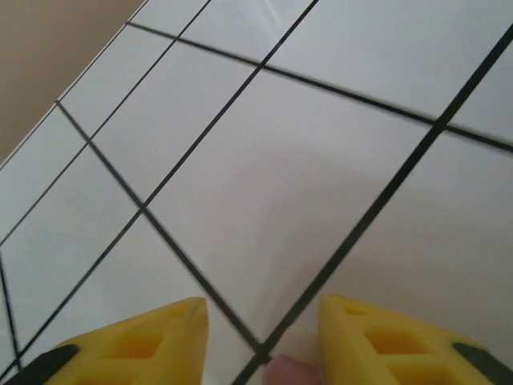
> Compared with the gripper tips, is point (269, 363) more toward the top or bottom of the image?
Bottom.
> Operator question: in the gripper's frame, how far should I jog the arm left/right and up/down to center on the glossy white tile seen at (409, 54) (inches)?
Right by 2.4 inches / up by 2.6 inches.
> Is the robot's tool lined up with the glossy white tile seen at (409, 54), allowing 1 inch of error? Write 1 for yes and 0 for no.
0
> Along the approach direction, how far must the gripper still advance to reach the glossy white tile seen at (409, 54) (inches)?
Approx. 3.0 inches.
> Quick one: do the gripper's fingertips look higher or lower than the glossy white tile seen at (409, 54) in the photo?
Lower.
